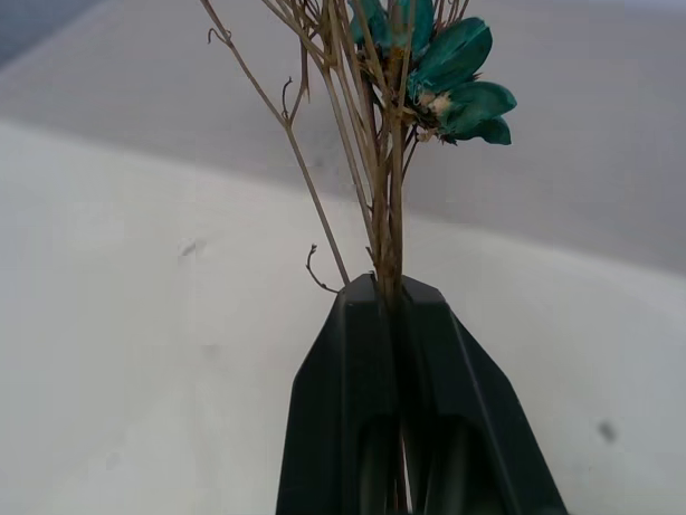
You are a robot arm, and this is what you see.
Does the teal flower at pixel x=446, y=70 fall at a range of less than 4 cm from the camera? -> no
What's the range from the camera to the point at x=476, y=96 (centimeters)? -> The point at x=476, y=96 sits about 10.2 cm away.
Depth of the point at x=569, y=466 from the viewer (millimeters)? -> Somewhere near 201 mm.
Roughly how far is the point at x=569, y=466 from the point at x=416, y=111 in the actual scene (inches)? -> That's roughly 7.3 in.
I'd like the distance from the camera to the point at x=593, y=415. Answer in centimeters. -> 21.8 cm or so.
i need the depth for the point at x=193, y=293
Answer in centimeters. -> I'd say 24.8 cm.
